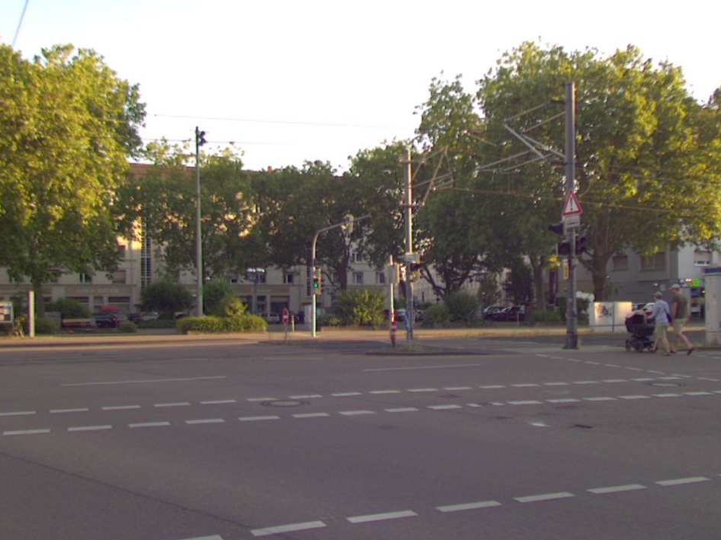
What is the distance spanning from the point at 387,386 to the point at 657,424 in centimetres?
530

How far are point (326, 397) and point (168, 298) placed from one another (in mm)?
48347

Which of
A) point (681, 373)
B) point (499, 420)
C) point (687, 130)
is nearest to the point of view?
point (499, 420)

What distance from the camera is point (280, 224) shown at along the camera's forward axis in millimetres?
74906

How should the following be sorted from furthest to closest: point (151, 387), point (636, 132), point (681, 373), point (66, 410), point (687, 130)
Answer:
1. point (687, 130)
2. point (636, 132)
3. point (681, 373)
4. point (151, 387)
5. point (66, 410)

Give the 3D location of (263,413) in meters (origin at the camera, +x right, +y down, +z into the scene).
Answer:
(-1.35, 1.95, 10.52)

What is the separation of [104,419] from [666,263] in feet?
235

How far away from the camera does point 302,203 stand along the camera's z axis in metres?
75.3

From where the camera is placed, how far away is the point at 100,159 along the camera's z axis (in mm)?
43784

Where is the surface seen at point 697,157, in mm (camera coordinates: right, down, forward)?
(21899, -7057, 49599)

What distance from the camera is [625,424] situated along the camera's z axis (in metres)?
9.41

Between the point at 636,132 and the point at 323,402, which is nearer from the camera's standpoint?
the point at 323,402

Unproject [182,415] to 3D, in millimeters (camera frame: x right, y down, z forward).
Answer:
(-2416, 1926, 10191)

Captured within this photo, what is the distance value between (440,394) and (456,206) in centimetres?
4372

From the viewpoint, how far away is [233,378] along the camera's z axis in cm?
1548

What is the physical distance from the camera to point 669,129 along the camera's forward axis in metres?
50.0

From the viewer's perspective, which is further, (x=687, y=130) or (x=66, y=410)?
(x=687, y=130)

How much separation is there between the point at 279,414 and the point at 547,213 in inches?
1764

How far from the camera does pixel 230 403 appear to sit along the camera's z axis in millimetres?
11548

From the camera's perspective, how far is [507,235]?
53598 millimetres

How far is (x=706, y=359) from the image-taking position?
19.4m

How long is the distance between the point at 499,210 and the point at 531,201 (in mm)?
8280

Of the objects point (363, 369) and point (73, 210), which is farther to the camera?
point (73, 210)
